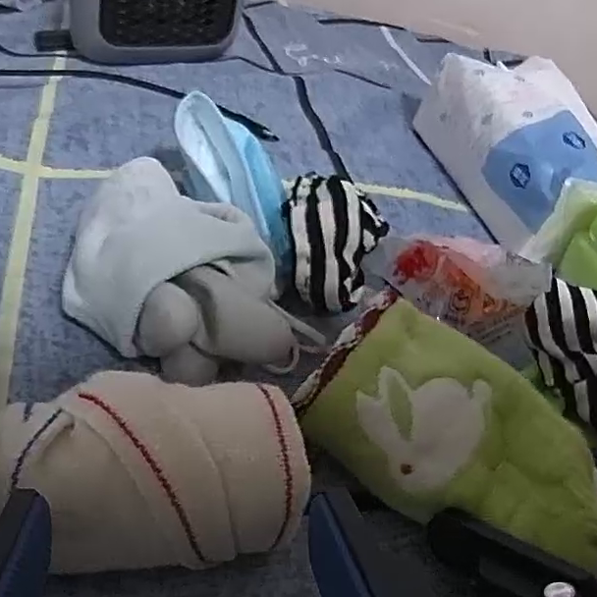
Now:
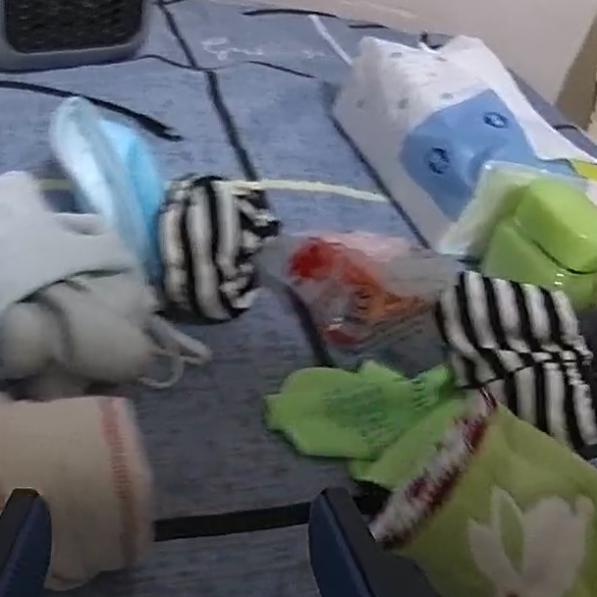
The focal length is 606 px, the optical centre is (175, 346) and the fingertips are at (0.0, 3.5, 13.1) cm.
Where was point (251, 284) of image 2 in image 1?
[360, 280]
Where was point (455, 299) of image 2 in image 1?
[546, 305]
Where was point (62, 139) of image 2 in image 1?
[181, 130]
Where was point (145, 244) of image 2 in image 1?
[269, 235]
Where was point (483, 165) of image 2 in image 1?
[564, 182]
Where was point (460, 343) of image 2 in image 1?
[549, 345]
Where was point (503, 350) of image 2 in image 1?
[588, 353]
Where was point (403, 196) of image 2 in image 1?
[483, 207]
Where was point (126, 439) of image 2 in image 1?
[287, 424]
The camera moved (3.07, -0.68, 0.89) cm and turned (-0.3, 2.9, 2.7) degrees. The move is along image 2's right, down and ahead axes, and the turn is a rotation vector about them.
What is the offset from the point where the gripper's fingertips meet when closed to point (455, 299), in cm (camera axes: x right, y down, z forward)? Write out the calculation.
Same point in image 1: (546, 305)
Lens distortion: too large to triangulate
Depth ≈ 18.7 cm
Right of the camera ≈ 9.3 cm
Down from the camera ≈ -1.5 cm
Offset = (right, down, depth) − fingertips = (9.3, -1.5, 18.7) − (0.0, 3.5, 13.1) = (9.3, -5.0, 5.6) cm
Between the fingers? no
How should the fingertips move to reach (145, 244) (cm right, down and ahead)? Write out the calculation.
Same point in image 1: (269, 235)
Lens distortion: small
With the camera's turn undone = (269, 235) rotated by (0.3, -2.9, -2.7) degrees = (233, 229)
Parallax in x = 233 − 145 = 88 px
Pixels from centre = 233 − 175 = 58 px
Depth = (focal length × move right − pixels from centre × move ahead) / parallax = (606 × 3.07 − 58 × 0.89) / 88 = (1860.42 − 51.62) / 88 = 1808.8 / 88 = 20.6 cm
Right of the camera = (x − centre x) × depth / focal length = (145 − 175) × 20.6 / 606 = -1.0 cm
Down from the camera = (y − centre y) × depth / focal length = (244 − 346) × 20.6 / 606 = -3.5 cm
Offset = (right, down, depth) − fingertips = (-1.0, -3.5, 20.6) − (0.0, 3.5, 13.1) = (-1.0, -7.0, 7.5) cm
Between the fingers? no
